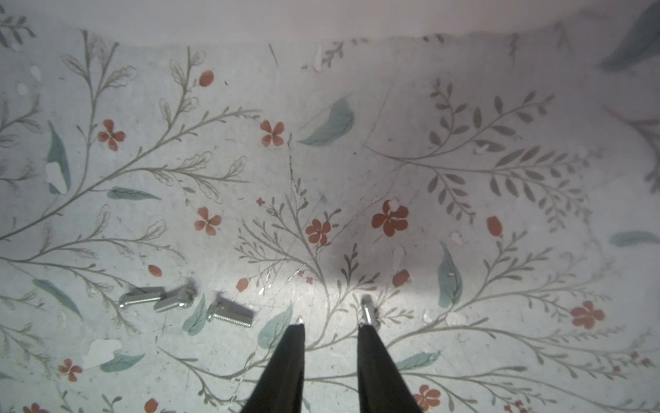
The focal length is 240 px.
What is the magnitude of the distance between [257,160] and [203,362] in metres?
0.117

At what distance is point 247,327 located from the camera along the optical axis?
133mm

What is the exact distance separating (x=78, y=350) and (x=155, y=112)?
0.148 metres

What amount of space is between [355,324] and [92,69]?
0.180 metres

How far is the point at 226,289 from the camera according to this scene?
134mm

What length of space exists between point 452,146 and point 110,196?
6.99 inches

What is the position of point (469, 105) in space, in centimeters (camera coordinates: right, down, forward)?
(6.2, -4.2, 10.8)

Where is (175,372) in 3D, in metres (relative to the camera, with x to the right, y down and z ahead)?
(-0.093, 0.093, 0.147)

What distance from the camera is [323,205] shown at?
121 mm

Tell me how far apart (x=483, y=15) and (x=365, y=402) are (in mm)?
147

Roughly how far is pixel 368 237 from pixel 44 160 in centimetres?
17.8

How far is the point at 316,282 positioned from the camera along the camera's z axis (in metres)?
0.129

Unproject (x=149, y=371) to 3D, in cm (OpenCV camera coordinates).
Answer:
(-11.1, 9.4, 14.8)

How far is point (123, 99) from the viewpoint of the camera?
11.9cm

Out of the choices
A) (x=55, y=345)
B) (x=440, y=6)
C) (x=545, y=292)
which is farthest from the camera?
(x=55, y=345)

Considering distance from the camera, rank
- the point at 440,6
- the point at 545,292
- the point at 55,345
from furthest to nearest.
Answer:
the point at 55,345
the point at 545,292
the point at 440,6

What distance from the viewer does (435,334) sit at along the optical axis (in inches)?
5.06

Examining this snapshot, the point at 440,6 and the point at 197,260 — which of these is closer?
the point at 440,6

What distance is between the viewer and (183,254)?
0.434 feet

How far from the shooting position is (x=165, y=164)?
124mm

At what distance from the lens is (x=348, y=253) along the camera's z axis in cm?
12.4

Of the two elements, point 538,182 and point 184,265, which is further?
point 184,265
